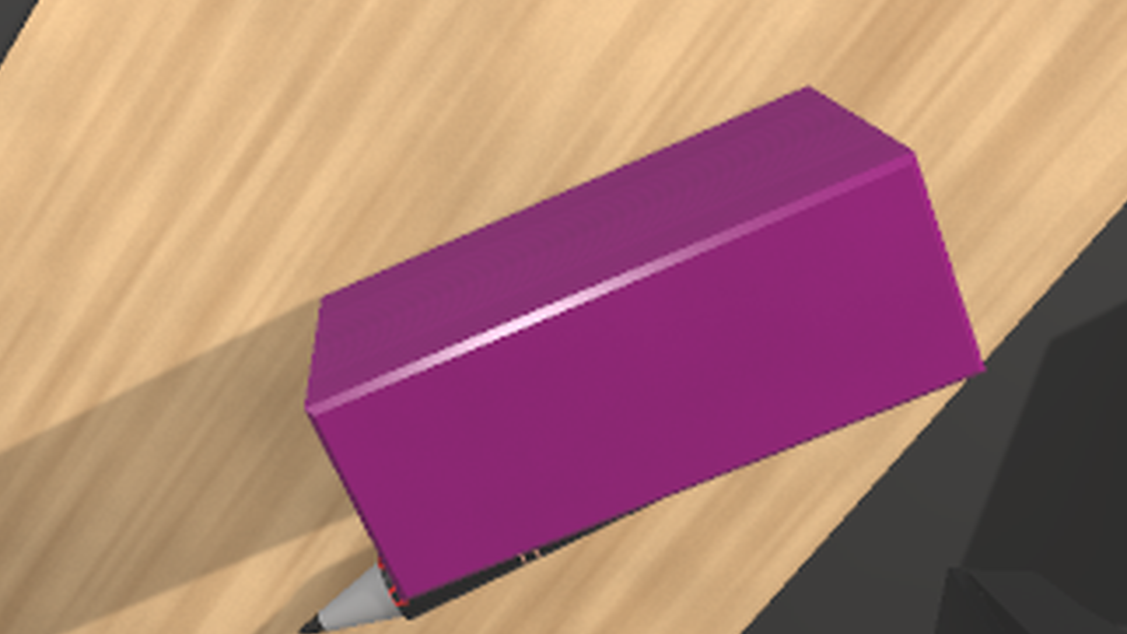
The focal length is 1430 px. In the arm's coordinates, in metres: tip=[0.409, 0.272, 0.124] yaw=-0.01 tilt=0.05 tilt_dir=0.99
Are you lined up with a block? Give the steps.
Block: at (635, 338)
Where the gripper would land: (399, 154)
Gap right in the image ≈ 0.039 m
Gap up in the image ≈ -0.016 m
Image right, in the arm's axes = (cos(yaw), sin(yaw)) = (cos(-0.01), sin(-0.01)) = (1.000, -0.010)
Image up, in the arm's axes = (-sin(yaw), cos(yaw)) = (0.010, 1.000)
Move = gap right · image right + gap up · image up = 0.039 · (1.000, -0.010) + (-0.016) · (0.010, 1.000) = (0.039, -0.016) m
Target = tip + move = (0.409, 0.272) + (0.039, -0.016) = (0.448, 0.256) m
Length of the move = √(0.039² + (-0.016)²) = 0.042 m
Lined up (within 0.02 m)? 0.042 ≥ 0.02, so no
